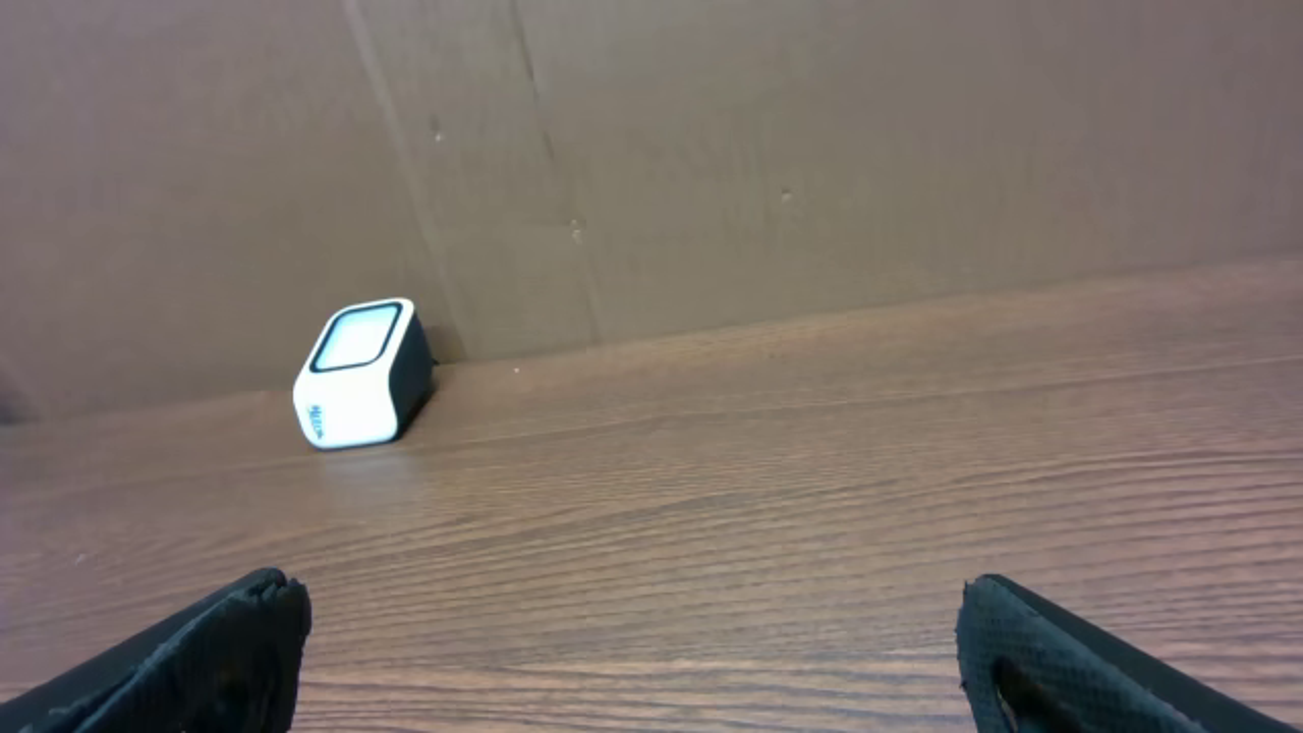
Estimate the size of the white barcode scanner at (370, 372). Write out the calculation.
Actual size ≈ 11.8 cm
Endpoints: (295, 385), (431, 363)
Size in pixels = √((431 − 295)² + (385 − 363)²) = 138 px
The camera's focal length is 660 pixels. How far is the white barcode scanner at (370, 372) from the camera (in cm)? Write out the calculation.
Depth = focal length × actual size / size in pixels = 660 × 11.8 / 138 = 56.4 cm
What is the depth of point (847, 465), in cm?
40.8
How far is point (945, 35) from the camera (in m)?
0.501
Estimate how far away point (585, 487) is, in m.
0.444
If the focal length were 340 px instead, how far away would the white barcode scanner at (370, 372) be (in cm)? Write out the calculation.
Depth = focal length × actual size / size in pixels = 340 × 11.8 / 138 = 29.1 cm
